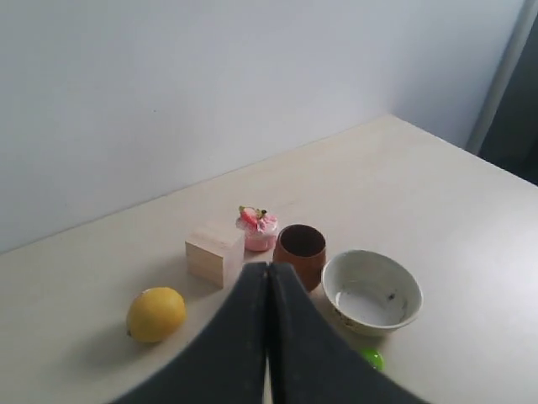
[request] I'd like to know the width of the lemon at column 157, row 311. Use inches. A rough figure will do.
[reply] 3 inches
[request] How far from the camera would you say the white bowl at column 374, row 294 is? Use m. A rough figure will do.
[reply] 0.58 metres
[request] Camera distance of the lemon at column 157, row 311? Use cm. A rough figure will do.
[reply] 48 centimetres
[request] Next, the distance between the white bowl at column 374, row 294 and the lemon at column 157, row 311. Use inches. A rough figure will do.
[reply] 12 inches
